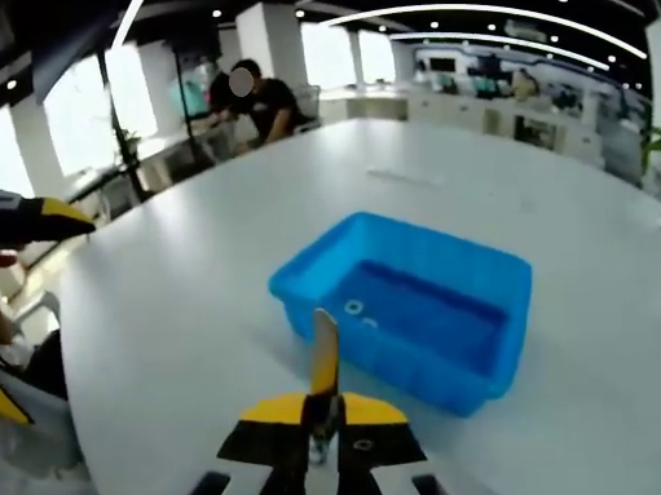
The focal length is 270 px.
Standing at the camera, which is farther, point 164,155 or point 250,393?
point 164,155

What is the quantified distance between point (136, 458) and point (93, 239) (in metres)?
0.545

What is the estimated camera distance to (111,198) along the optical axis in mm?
1688

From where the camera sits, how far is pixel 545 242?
0.278 m

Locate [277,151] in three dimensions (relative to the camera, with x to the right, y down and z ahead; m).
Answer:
(-0.147, -0.270, 0.733)

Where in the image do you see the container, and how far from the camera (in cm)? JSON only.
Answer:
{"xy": [423, 318], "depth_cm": 21.3}

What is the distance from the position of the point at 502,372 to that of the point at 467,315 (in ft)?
0.323

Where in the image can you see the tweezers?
(322,356)

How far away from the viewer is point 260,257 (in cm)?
31.3

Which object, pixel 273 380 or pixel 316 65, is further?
pixel 316 65

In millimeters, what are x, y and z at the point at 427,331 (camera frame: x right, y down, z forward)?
(77, 66, 201)

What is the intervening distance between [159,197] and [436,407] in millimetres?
704

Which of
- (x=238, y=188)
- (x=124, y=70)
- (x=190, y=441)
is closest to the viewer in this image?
(x=190, y=441)

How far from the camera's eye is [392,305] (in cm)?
22.9

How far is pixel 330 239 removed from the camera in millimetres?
240

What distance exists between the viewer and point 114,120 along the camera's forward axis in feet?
1.963

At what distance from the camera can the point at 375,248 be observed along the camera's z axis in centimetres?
26.2

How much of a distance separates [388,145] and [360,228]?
1.622ft

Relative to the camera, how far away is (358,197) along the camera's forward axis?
42.0cm
